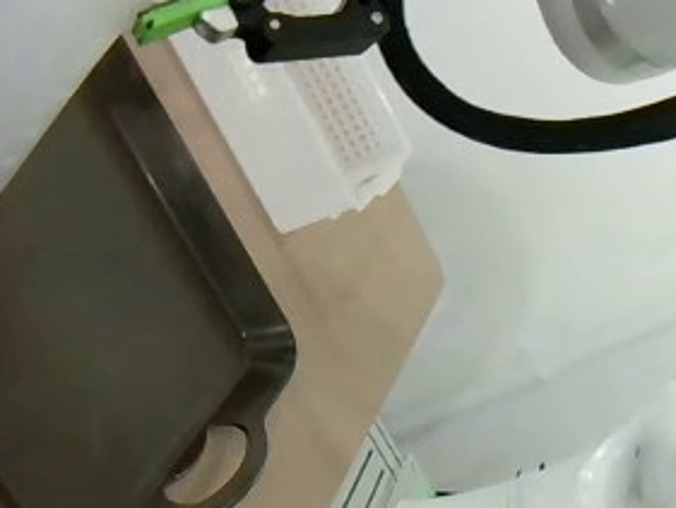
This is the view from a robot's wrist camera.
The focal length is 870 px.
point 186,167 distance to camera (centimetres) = 58
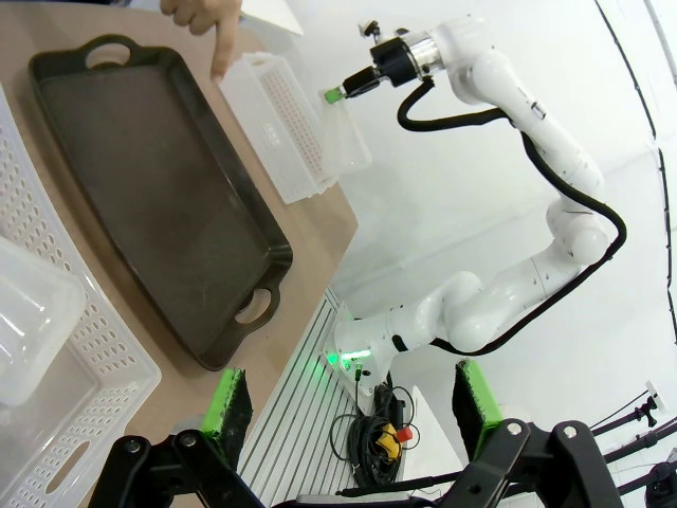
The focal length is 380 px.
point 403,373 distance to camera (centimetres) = 176
